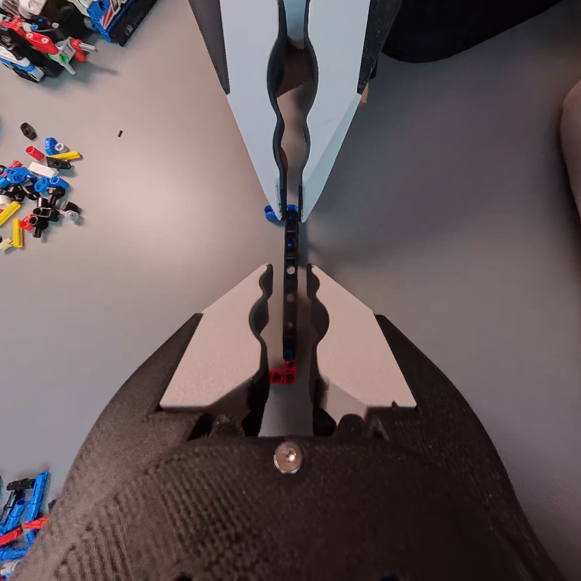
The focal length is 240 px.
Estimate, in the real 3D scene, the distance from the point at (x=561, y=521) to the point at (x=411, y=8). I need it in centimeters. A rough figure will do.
34 cm

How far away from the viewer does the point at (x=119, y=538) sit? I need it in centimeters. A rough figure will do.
4 cm

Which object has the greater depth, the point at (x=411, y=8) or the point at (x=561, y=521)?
The point at (x=411, y=8)

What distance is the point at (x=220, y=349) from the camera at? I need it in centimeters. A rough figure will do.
8 cm

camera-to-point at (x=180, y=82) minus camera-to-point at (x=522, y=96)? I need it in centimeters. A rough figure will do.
3 cm

